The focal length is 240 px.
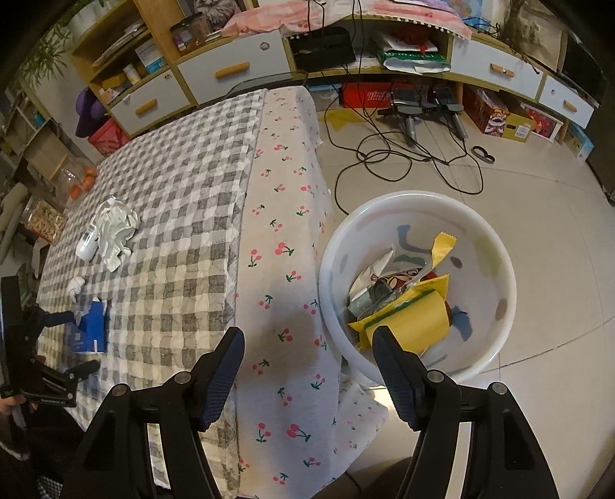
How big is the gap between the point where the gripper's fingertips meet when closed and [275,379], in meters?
0.064

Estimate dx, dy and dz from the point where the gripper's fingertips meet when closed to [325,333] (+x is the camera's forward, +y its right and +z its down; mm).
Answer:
(52, 12, 13)

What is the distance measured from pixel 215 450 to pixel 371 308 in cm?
20.7

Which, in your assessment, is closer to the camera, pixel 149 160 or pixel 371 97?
pixel 149 160

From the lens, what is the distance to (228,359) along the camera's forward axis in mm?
91

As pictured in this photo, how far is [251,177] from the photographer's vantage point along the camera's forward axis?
0.834ft

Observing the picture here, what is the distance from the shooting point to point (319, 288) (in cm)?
19.5

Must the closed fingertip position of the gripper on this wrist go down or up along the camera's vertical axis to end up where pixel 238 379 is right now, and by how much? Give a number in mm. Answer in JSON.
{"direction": "down", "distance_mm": 51}

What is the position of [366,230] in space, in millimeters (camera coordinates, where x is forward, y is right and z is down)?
(236, 59, -40)

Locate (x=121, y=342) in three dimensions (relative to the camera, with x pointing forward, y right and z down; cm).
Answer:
(19.6, -21.1, 8.1)

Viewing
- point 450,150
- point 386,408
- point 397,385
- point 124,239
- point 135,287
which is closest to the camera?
point 397,385

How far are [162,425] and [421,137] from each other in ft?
2.873

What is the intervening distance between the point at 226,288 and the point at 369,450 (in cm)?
43.0

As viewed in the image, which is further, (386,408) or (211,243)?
(386,408)

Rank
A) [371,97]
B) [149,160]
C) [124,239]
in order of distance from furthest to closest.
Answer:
[371,97], [149,160], [124,239]

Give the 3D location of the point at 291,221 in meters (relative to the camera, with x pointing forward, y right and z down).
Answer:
(0.217, -0.016, -0.045)

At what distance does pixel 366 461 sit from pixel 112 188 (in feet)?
2.444

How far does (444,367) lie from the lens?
198 millimetres

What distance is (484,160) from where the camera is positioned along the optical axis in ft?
1.869

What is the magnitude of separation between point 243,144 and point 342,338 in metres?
0.267

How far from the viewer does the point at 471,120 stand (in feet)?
2.153

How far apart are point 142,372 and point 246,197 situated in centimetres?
21.6

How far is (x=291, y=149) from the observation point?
26.2cm

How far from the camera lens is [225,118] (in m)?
0.321

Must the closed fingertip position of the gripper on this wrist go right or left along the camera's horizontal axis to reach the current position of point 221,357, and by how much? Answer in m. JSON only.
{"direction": "left", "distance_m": 0.037}

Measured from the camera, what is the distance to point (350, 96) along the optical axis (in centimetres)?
69.1
